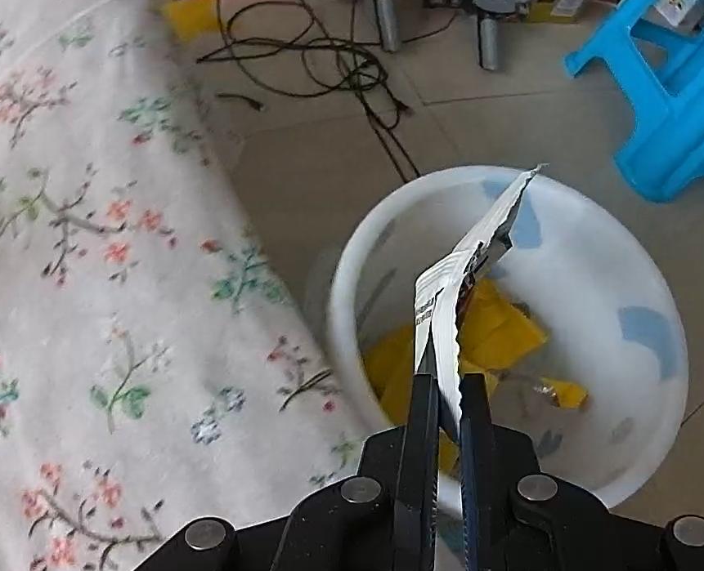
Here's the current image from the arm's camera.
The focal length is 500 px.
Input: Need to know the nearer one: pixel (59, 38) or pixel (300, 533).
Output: pixel (300, 533)
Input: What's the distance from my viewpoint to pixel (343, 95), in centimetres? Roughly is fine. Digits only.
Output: 69
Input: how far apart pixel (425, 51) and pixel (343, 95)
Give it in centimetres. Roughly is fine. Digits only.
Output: 22
